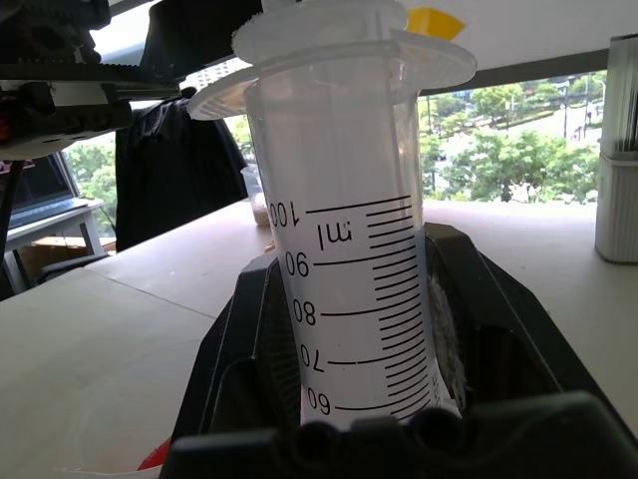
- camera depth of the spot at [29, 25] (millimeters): 112
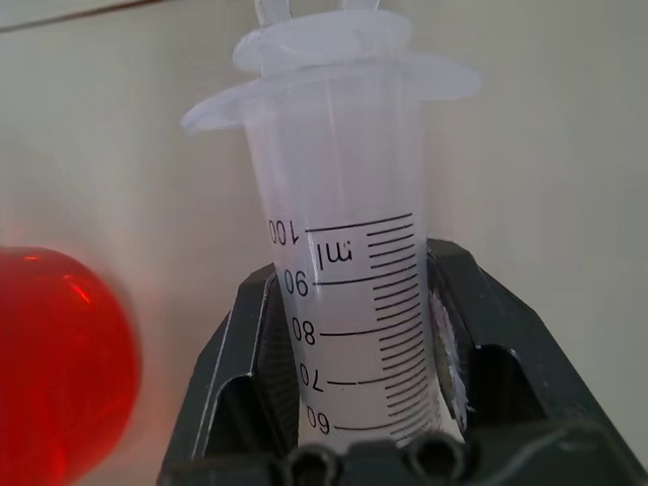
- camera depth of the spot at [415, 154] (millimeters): 78
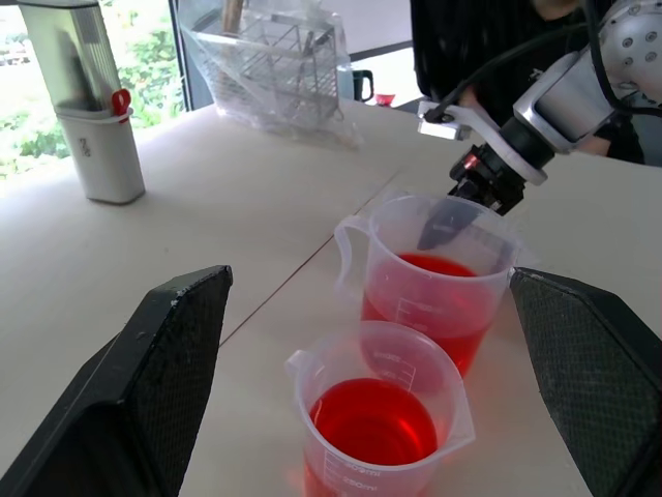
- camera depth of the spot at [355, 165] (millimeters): 550
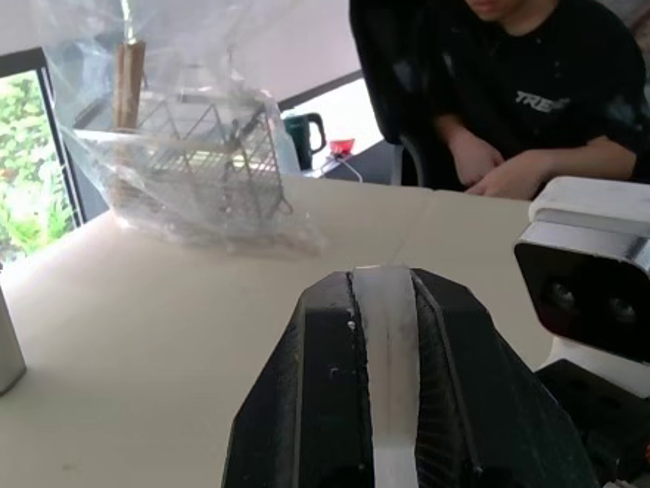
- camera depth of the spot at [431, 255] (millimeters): 608
